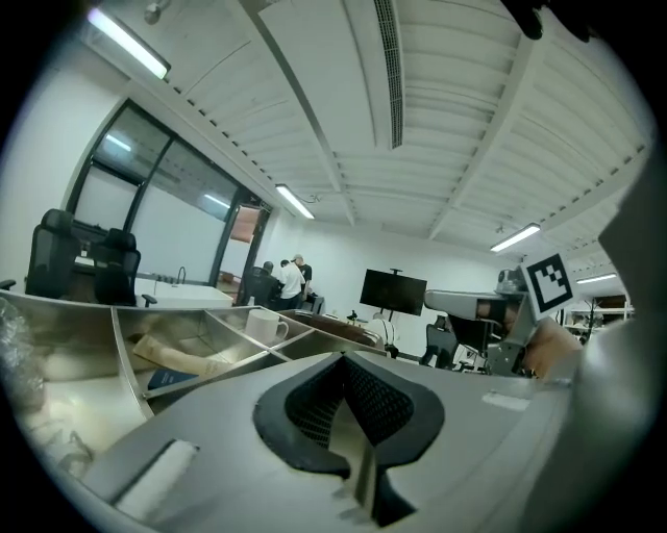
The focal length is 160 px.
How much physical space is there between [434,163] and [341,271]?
262.9 cm

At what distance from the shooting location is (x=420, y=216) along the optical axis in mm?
2735

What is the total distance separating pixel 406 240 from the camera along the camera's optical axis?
10.946ft

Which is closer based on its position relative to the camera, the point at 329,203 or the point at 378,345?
the point at 378,345

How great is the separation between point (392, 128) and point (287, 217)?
124.44 inches

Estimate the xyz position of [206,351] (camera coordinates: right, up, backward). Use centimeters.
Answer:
(-28.8, -18.7, -26.7)

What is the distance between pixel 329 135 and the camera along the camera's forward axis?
1.278m

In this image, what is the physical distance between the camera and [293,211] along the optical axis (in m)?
3.693

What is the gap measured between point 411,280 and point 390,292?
1.531ft

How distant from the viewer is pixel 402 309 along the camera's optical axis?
2.828 metres

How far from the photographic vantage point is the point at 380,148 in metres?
1.326

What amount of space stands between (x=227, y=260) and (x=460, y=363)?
437.7cm

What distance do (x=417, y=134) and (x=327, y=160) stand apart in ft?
3.679

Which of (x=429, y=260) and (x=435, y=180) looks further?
(x=429, y=260)

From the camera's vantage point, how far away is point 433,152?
1365 millimetres

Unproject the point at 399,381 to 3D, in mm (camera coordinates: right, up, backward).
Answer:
(32, -57, -65)

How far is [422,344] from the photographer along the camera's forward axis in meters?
2.829

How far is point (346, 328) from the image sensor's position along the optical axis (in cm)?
70.4

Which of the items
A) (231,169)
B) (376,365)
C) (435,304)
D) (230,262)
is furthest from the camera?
(230,262)

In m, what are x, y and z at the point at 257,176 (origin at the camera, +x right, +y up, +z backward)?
(-1.462, 1.717, -2.521)

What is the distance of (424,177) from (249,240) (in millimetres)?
3587

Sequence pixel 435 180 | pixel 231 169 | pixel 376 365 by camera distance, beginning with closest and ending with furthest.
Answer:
pixel 376 365 < pixel 435 180 < pixel 231 169

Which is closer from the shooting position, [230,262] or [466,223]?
[466,223]
